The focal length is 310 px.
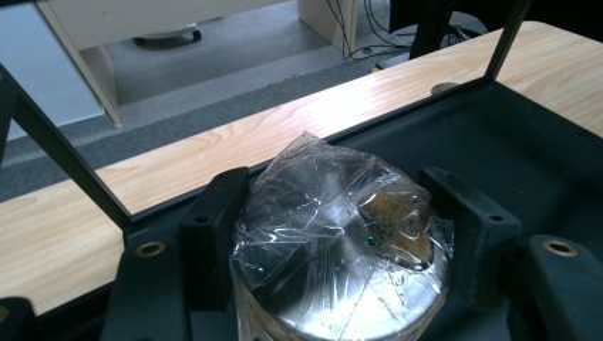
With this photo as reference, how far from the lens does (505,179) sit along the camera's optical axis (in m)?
0.257

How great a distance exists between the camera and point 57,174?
1202 mm

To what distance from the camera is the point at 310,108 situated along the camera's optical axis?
33.9 cm

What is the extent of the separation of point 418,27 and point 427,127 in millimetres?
1233

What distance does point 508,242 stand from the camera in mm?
72

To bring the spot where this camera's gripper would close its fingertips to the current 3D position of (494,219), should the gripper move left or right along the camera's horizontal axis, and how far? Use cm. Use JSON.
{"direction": "right", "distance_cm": 3.7}

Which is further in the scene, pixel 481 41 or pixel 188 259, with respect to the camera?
pixel 481 41

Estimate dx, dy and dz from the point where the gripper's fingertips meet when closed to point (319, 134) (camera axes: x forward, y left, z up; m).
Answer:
(0.192, -0.008, 0.044)

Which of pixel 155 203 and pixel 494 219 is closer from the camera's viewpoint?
pixel 494 219

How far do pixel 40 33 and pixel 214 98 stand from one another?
0.671 m

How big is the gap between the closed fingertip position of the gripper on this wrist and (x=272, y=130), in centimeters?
20.9

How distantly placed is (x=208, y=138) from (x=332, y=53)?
1673 millimetres

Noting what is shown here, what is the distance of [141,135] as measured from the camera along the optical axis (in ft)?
4.416

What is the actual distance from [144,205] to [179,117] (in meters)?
1.285

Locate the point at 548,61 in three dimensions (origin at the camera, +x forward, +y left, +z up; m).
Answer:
(0.390, -0.315, 0.139)

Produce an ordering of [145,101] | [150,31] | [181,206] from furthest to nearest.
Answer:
1. [145,101]
2. [150,31]
3. [181,206]

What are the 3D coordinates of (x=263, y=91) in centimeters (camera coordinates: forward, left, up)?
(156.1, 18.9, 40.1)

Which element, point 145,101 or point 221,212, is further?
point 145,101

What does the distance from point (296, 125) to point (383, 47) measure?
1.647 m

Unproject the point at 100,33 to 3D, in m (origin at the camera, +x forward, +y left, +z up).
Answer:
(1.162, 0.762, 0.523)

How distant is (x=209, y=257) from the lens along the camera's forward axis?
7.1 centimetres

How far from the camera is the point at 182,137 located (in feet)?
4.397

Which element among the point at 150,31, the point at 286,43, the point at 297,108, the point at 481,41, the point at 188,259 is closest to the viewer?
the point at 188,259

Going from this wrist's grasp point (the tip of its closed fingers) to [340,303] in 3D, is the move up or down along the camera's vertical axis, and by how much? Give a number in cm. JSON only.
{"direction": "down", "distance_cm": 2.1}

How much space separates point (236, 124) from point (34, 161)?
1380 mm

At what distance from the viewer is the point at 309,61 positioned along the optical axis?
1.757m

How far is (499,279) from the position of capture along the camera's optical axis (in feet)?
0.239
